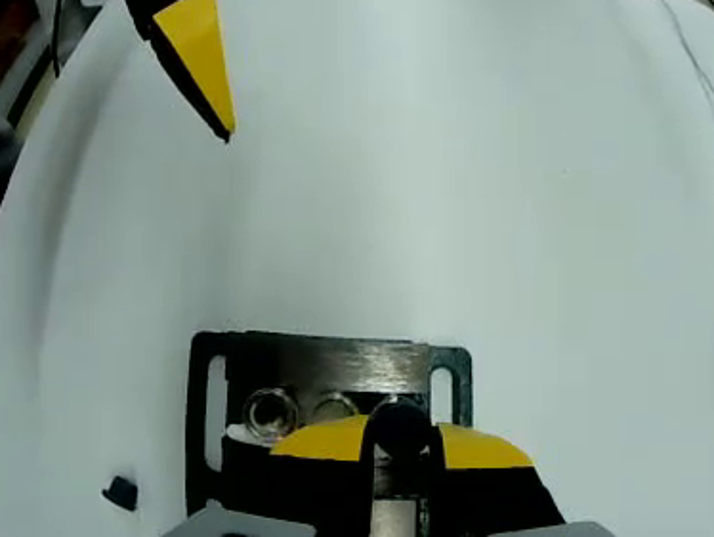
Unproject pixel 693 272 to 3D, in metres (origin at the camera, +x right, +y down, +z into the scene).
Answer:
(0.238, 0.010, 0.216)

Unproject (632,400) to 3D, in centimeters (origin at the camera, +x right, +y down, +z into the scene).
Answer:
(15.9, 8.3, 19.0)

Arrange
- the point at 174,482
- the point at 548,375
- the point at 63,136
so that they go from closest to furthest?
the point at 174,482 → the point at 548,375 → the point at 63,136

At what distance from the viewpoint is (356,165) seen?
224 mm

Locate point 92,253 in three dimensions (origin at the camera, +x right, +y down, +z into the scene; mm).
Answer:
(-154, -5, 200)

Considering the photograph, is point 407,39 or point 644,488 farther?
point 407,39

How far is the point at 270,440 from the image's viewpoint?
0.458 feet

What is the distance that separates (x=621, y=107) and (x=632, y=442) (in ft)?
0.816

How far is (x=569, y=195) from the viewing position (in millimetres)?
227

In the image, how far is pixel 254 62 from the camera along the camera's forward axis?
0.245 metres

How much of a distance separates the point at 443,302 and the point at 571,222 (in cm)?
9.8

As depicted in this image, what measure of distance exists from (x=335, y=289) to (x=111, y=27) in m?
0.297

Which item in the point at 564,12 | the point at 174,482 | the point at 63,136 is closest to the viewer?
the point at 174,482

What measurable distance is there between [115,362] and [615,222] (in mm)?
308

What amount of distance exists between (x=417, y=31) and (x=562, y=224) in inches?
6.90

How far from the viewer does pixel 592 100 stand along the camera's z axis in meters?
0.254

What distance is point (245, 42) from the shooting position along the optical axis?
25.1cm

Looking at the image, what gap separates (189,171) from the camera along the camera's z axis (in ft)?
0.717

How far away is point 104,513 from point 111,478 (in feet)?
0.079

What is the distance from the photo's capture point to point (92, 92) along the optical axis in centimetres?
23.4

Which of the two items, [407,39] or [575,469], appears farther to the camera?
[407,39]

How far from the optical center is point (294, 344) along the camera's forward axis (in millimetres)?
154

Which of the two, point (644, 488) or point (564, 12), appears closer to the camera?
point (644, 488)
